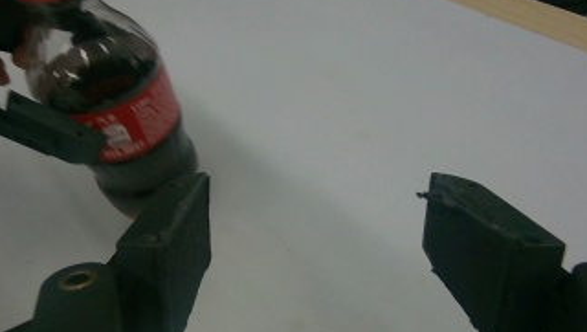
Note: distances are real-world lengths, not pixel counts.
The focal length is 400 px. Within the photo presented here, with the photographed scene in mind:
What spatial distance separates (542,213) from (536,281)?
0.24 meters

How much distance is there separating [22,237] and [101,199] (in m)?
0.06

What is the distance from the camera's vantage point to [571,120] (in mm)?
321

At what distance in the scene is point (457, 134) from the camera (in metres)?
0.32

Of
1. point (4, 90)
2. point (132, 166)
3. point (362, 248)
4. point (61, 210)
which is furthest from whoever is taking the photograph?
point (4, 90)

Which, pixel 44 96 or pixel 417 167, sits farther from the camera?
pixel 417 167

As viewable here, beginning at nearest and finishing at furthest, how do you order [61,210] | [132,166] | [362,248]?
1. [132,166]
2. [362,248]
3. [61,210]

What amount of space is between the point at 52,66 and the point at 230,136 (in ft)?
0.56

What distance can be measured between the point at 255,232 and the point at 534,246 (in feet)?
0.70

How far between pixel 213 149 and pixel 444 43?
0.804 ft

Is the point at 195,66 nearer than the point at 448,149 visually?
No

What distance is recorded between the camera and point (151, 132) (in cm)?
19.2

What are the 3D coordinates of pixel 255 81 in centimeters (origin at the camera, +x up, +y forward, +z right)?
(7.7, 36.5, -3.5)

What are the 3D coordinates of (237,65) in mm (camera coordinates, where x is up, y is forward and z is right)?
(96, 382, -54)

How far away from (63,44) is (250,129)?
18.1 centimetres

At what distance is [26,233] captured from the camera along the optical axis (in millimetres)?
274

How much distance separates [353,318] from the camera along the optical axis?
231 millimetres

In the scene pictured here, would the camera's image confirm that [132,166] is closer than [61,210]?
Yes

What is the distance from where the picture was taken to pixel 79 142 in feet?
0.55

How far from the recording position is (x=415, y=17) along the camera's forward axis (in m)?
0.42

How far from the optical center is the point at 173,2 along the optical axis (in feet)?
1.50

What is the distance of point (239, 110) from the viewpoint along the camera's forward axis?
1.123ft

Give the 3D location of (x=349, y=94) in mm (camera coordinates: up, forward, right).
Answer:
(62, 350, 48)
